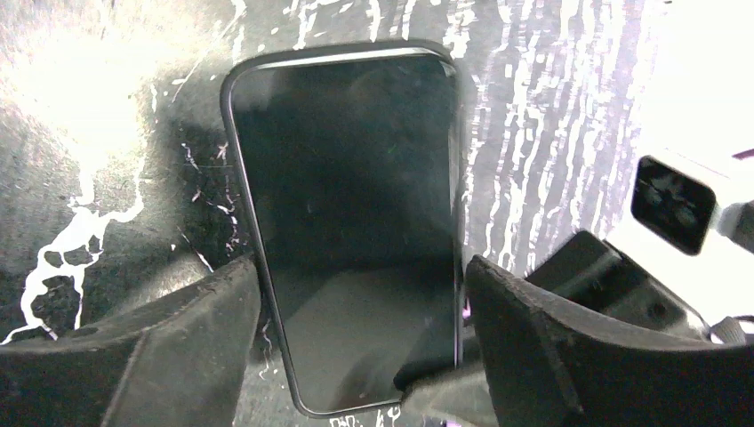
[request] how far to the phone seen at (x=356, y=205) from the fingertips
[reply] 0.032 meters
